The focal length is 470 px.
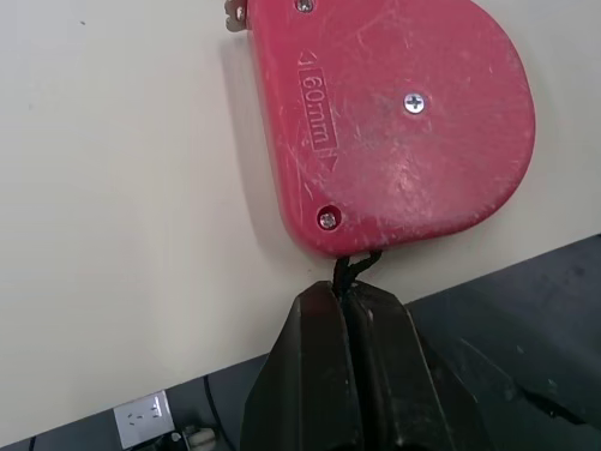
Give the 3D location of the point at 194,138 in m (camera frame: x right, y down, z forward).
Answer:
(-0.024, -0.020, 0.109)

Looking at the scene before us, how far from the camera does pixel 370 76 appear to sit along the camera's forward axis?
96mm

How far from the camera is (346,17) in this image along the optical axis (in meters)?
0.098

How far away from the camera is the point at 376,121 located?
0.094 metres

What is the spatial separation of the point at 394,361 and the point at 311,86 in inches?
2.17

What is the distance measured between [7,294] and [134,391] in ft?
0.112

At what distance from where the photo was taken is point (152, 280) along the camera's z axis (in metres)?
0.103

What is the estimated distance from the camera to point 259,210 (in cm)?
10.8

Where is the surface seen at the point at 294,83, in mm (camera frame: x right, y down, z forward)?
(-1, -28, 94)

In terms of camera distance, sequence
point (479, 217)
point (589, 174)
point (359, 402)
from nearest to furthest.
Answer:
point (359, 402)
point (479, 217)
point (589, 174)

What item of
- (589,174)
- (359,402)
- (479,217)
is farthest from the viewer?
(589,174)

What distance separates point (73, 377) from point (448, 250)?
8.8 cm

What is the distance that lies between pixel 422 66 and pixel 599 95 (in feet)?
0.183

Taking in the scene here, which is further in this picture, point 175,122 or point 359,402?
point 175,122

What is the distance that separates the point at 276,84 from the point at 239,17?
2.7 cm

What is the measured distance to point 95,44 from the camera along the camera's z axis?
11.1cm

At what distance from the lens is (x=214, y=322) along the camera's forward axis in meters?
0.103

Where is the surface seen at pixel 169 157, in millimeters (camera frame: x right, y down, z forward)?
(-30, -15, 108)

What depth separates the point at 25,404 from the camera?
9.6 cm

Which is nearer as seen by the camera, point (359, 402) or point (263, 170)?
point (359, 402)

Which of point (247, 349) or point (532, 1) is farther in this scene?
point (532, 1)

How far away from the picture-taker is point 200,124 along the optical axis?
0.110 meters

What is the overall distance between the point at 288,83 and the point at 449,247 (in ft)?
0.173
